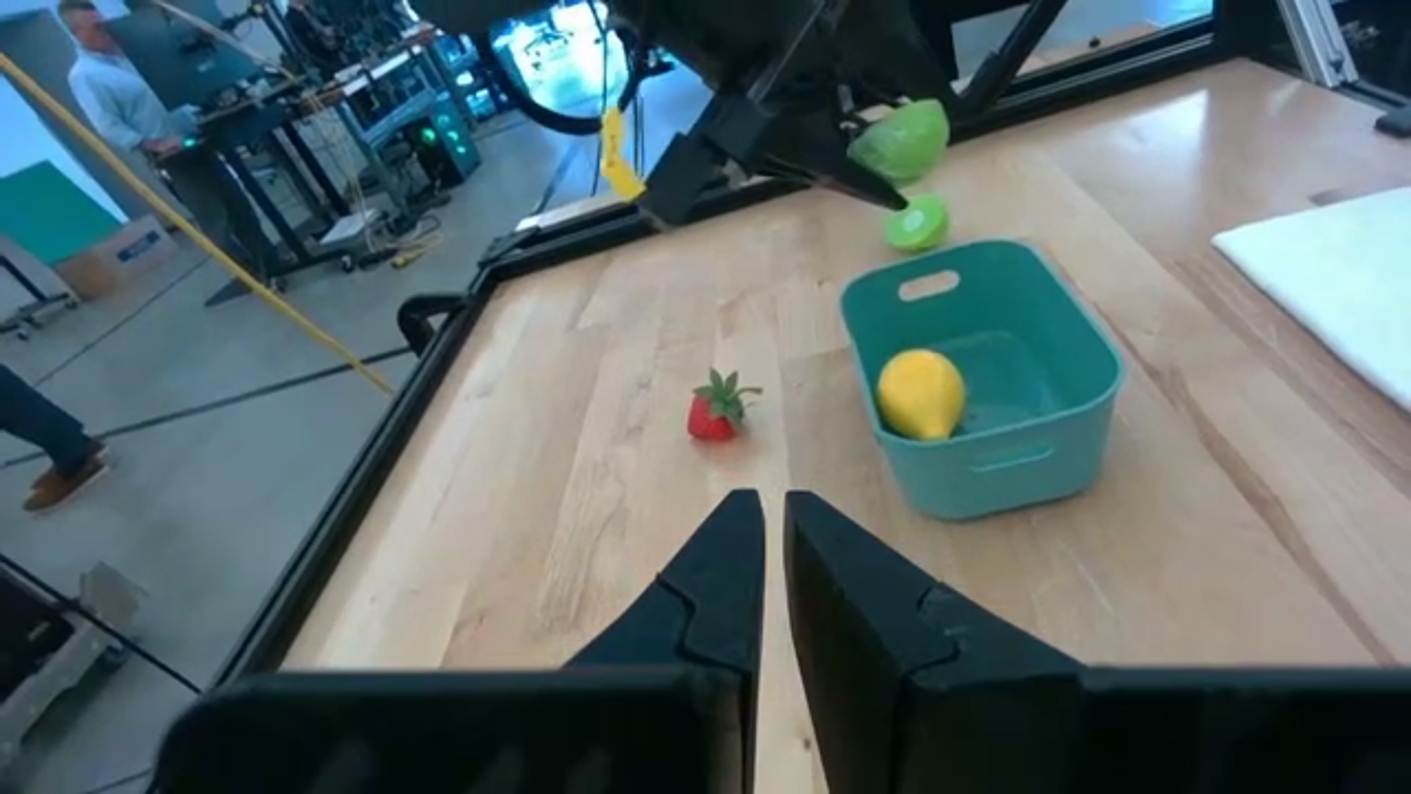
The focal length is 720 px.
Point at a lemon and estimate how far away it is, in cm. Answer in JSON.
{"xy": [918, 384], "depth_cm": 34.6}
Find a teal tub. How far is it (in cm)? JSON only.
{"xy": [973, 301], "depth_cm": 40.5}
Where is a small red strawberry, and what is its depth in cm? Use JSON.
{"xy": [717, 406], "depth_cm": 41.1}
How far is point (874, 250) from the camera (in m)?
0.546
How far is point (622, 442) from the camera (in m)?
0.460
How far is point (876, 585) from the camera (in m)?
0.074
